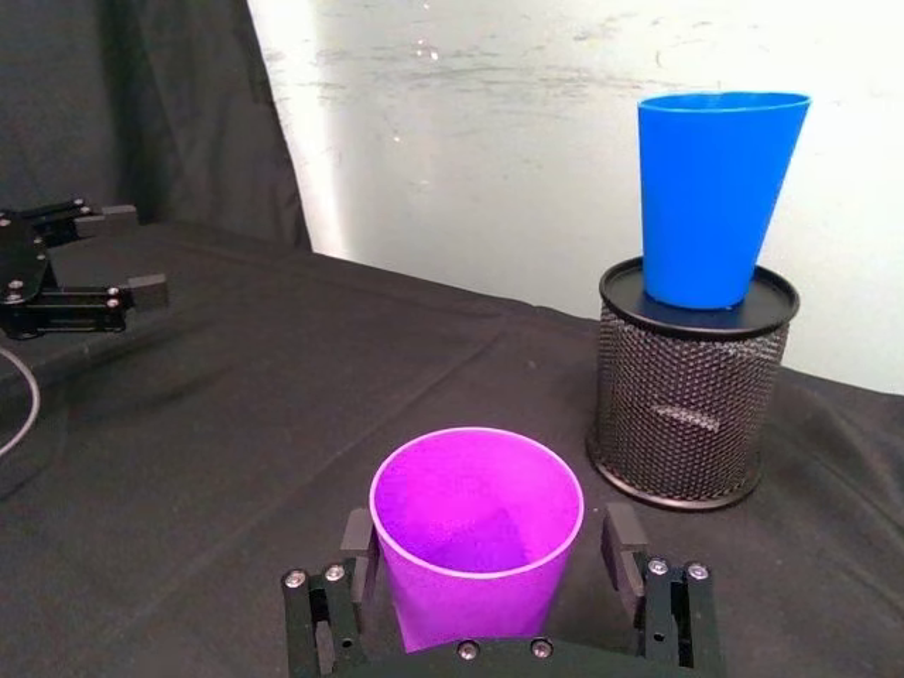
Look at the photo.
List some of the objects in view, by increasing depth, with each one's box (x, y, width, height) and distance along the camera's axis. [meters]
blue plastic cup: [638, 92, 173, 217]; 0.207 m
black mesh container: [588, 258, 210, 252]; 0.237 m

